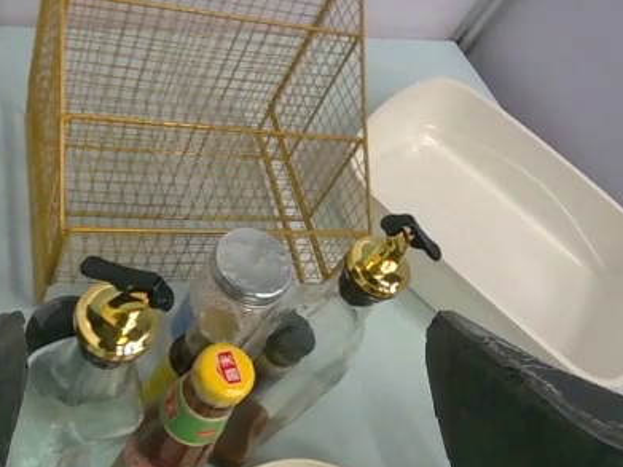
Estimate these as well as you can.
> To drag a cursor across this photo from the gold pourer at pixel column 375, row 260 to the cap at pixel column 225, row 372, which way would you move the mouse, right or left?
left
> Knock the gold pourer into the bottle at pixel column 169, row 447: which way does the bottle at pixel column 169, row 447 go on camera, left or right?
left
